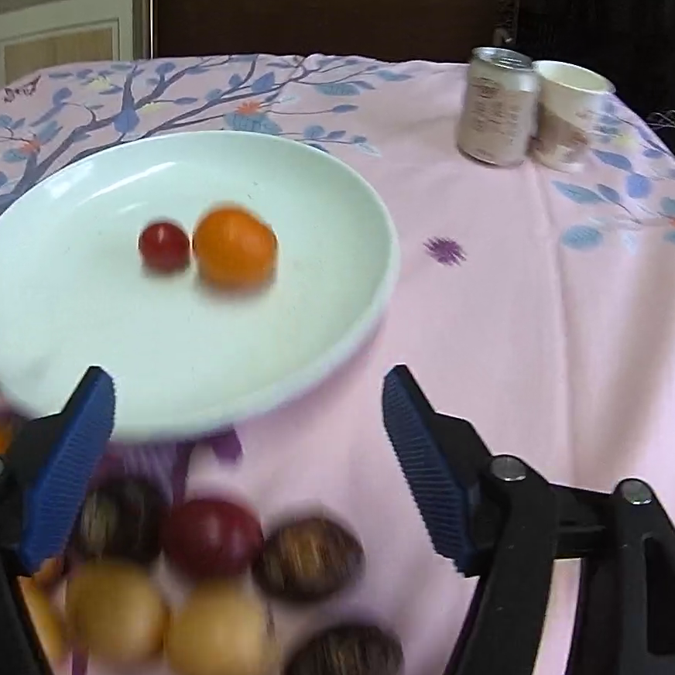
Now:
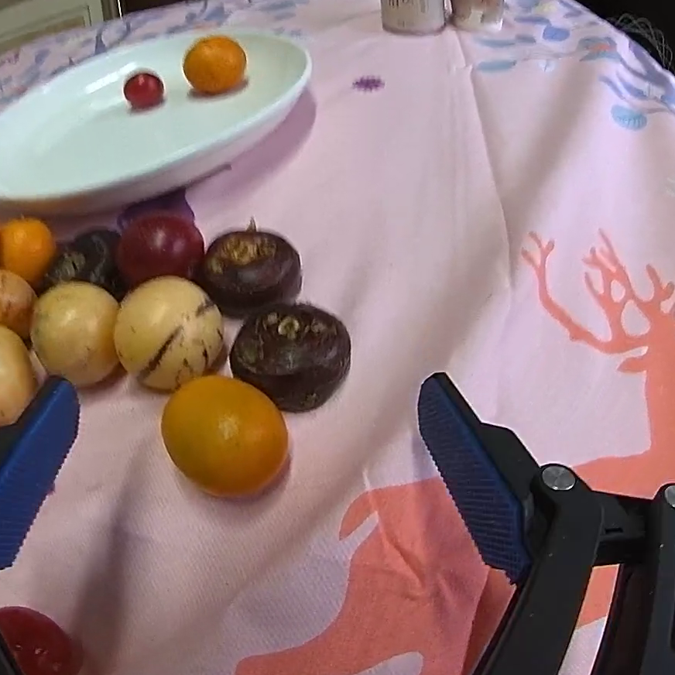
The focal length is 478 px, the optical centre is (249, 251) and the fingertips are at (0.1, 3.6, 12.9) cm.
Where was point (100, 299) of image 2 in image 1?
[147, 599]
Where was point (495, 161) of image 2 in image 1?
[577, 401]
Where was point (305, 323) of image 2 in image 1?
[364, 653]
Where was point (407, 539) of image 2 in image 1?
out of view
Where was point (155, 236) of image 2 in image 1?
[207, 525]
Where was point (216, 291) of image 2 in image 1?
[271, 585]
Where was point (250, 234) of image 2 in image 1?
[313, 525]
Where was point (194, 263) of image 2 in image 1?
[251, 561]
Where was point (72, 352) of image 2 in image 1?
[117, 650]
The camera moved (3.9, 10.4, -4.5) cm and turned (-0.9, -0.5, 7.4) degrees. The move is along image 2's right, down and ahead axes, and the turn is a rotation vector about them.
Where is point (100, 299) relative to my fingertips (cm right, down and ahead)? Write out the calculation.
Match in image 1: (147, 599)
Lens distortion: too large to triangulate
Estimated depth ≈ 17.6 cm
Right of the camera ≈ -5.7 cm
Down from the camera ≈ 1.8 cm
Offset = (right, down, depth) − fingertips = (-5.7, 1.8, 17.6) − (0.1, 3.6, 12.9) = (-5.8, -1.8, 4.7) cm
Is that point where the fingertips would close? no
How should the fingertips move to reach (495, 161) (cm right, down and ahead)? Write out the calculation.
Match in image 1: (577, 401)
Lens distortion: too large to triangulate
Estimated depth ≈ 24.0 cm
Right of the camera ≈ 13.8 cm
Down from the camera ≈ -5.1 cm
Offset = (right, down, depth) − fingertips = (13.8, -5.1, 24.0) − (0.1, 3.6, 12.9) = (13.7, -8.7, 11.1) cm
Is that point where the fingertips would close? no
